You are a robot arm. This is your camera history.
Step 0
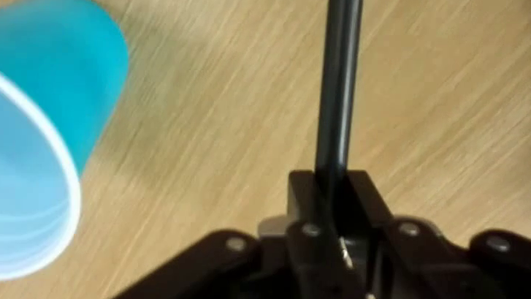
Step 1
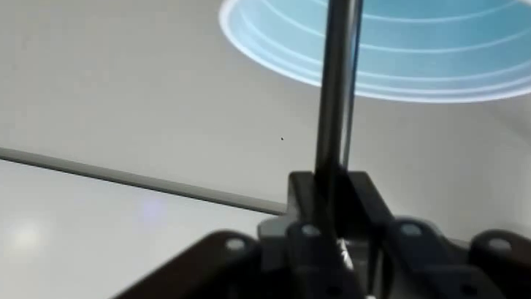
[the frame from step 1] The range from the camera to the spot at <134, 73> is 128.6 cm.
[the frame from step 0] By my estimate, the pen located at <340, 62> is 14.9 cm from the camera.
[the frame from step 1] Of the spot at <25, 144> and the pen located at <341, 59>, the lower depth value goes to the pen located at <341, 59>.
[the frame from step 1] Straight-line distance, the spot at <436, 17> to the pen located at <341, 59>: 4.8 cm.
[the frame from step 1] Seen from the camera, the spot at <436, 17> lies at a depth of 18.3 cm.
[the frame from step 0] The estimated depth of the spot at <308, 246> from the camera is 12.2 cm.
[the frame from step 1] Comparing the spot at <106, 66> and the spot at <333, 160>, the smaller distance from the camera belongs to the spot at <333, 160>.
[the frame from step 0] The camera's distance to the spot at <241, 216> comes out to 31.2 cm.
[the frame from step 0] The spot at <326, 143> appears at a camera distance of 15.9 cm.
